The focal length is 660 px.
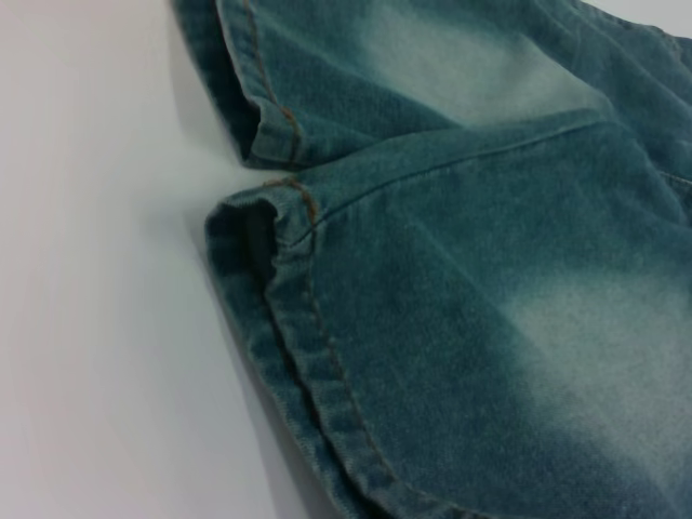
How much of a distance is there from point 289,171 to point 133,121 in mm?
59

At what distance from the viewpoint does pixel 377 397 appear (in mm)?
211

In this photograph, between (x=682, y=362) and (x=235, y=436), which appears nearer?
(x=235, y=436)

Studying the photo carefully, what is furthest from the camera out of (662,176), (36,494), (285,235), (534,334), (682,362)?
(662,176)

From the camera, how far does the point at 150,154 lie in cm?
22.2

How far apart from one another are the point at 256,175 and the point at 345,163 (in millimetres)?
33

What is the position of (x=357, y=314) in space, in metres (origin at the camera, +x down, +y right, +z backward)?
(0.017, 0.006, -0.223)

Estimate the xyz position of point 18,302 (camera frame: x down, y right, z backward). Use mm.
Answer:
(10, -84, -175)

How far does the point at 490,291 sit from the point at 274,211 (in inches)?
3.73

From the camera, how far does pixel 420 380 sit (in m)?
0.222

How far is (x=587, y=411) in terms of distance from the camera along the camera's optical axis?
25.5 cm

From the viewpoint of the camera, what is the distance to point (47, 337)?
0.174m

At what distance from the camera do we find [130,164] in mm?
215

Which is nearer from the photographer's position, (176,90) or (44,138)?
(44,138)

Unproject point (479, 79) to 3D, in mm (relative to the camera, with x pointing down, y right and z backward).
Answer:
(-98, 75, -352)

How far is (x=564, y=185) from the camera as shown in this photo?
1.011 feet

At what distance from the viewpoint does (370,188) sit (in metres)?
0.241

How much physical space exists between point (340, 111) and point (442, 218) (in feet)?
0.196

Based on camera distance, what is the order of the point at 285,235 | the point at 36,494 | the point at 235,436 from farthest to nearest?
the point at 285,235 → the point at 235,436 → the point at 36,494

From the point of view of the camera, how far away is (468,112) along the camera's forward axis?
0.330m

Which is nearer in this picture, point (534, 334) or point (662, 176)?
point (534, 334)

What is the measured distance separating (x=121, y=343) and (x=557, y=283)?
0.183 metres

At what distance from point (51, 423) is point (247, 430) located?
0.170 ft
